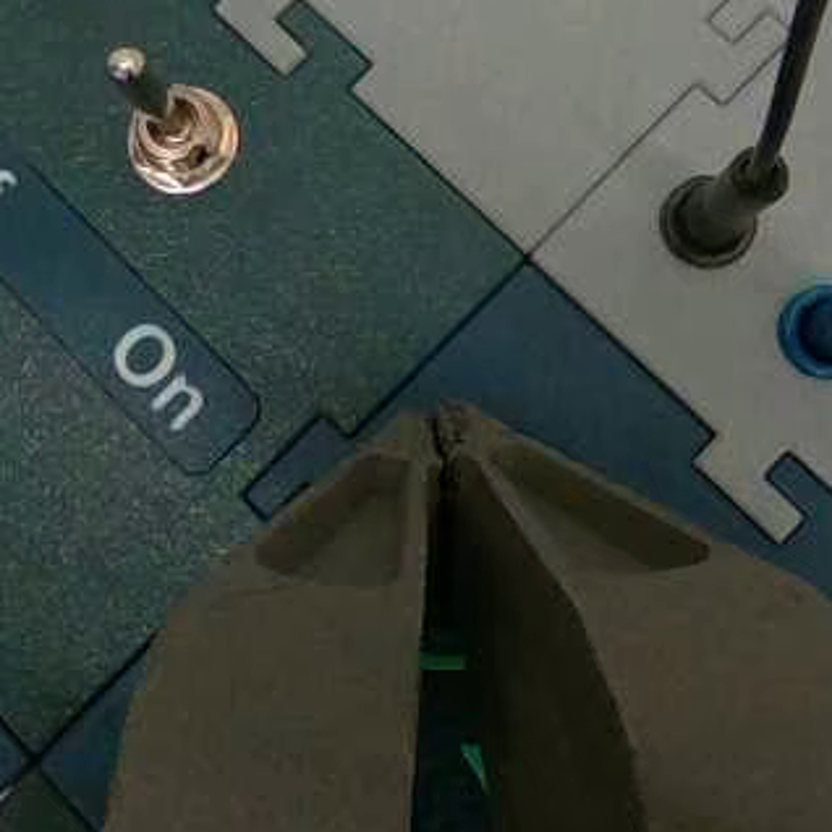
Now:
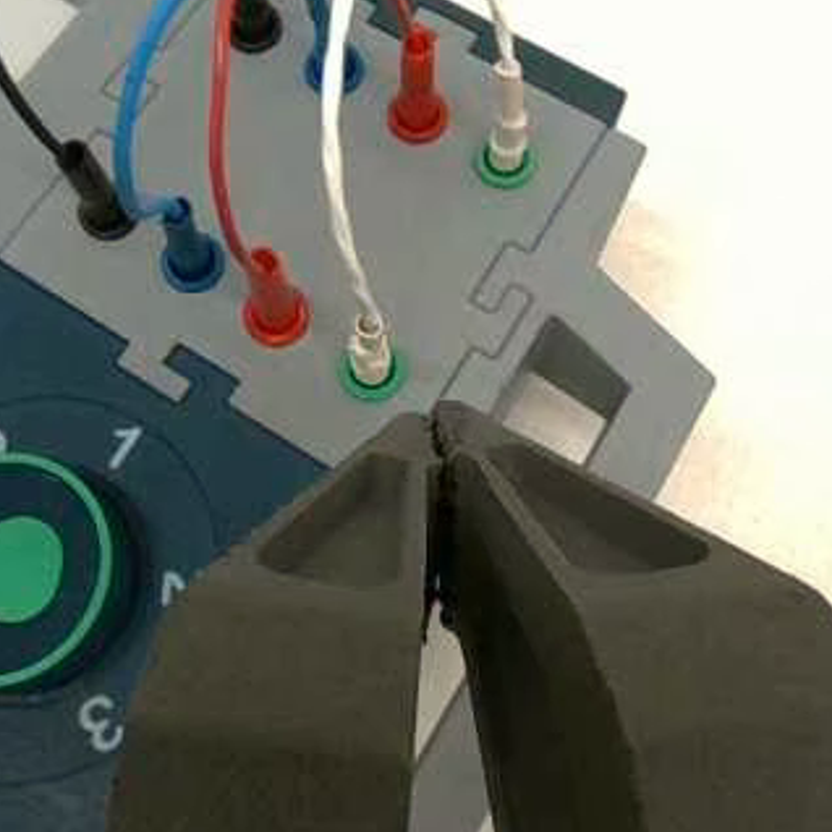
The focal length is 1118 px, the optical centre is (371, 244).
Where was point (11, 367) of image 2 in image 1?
[537, 434]
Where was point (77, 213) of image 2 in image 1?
[661, 215]
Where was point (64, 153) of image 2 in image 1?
[749, 168]
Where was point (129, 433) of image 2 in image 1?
hidden
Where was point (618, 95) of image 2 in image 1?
out of view
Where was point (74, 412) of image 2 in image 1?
hidden
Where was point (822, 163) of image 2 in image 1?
out of view
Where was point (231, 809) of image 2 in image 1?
on the gripper
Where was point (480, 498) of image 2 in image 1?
on the gripper
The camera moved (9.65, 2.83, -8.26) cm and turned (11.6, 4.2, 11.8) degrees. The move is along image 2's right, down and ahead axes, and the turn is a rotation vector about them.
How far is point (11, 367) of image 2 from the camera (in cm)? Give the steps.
Match in image 1: (537, 434)
Lens distortion: small
With the camera's turn undone = (537, 434) rotated by (-11.6, -4.2, -11.8) degrees = (522, 642)
Parallax in x = 522 - 11 = 511 px
Pixels from centre = 522 - 371 = 151 px
Depth = (focal length * move right - pixels from centre * move ahead) / parallax = (1118 * 9.65 - 151 * (-8.26)) / 511 = (10788.7 - (-1247.26)) / 511 = 12035.96 / 511 = 23.6 cm
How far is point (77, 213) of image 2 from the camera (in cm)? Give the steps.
Match in image 1: (661, 215)
Lens distortion: small
With the camera's turn undone = (661, 215) rotated by (-11.6, -4.2, -11.8) degrees = (589, 390)
Parallax in x = 589 - 77 = 512 px
Pixels from centre = 589 - 371 = 218 px
Depth = (focal length * move right - pixels from centre * move ahead) / parallax = (1118 * 9.65 - 218 * (-8.26)) / 512 = (10788.7 - (-1800.68)) / 512 = 12589.38 / 512 = 24.6 cm
